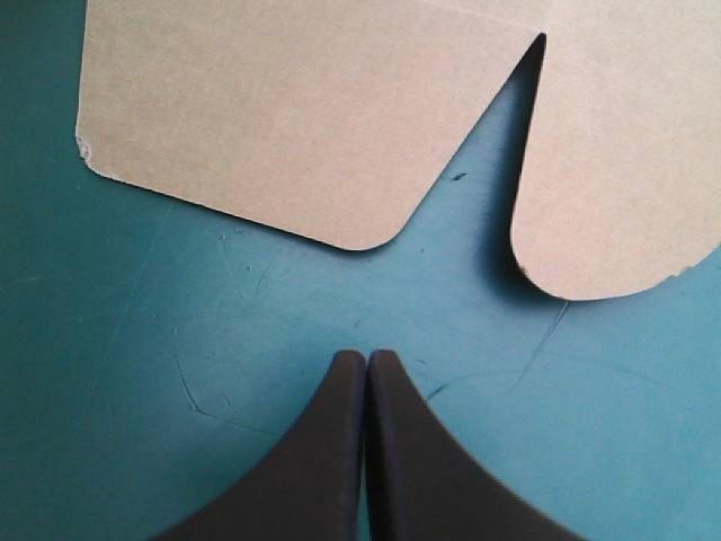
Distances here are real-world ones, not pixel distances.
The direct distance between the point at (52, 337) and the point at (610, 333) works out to 7.6 in.
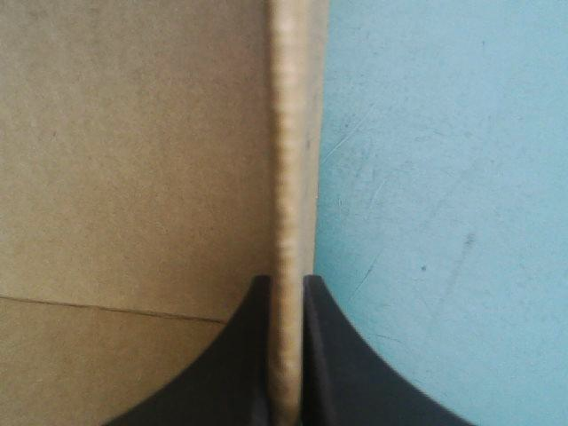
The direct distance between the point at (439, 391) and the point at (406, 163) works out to 6.3 in.
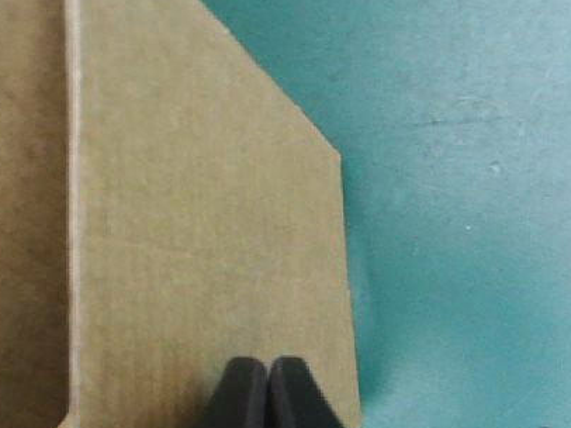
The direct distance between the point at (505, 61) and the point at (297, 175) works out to 4.3 in.
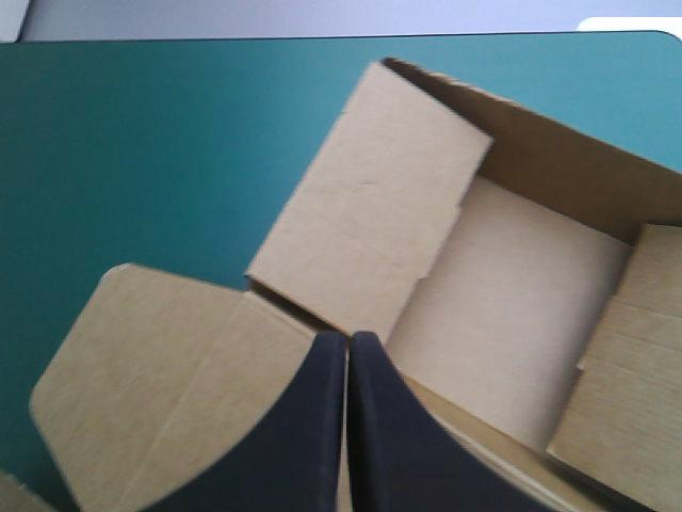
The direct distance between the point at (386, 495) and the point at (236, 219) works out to 16.7 in.
